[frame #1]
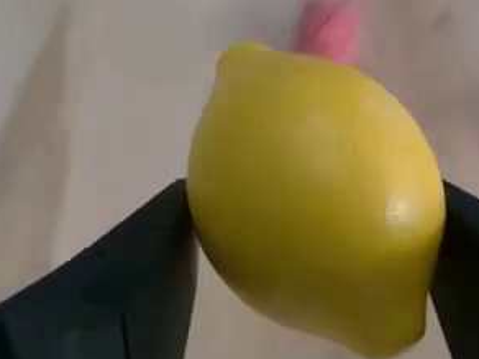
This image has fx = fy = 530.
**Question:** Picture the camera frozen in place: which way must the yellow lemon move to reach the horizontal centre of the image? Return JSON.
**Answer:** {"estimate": "left"}

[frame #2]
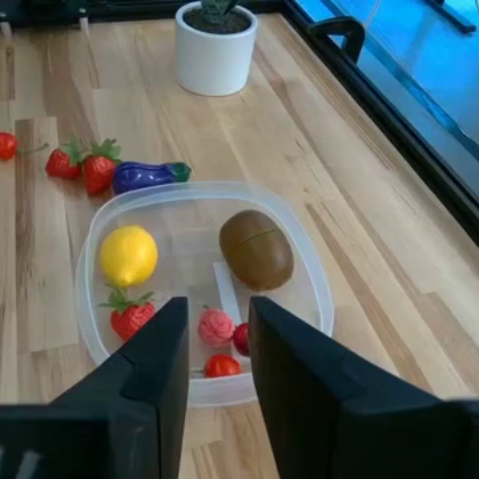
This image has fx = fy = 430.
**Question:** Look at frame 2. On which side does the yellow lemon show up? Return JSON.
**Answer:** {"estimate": "left"}

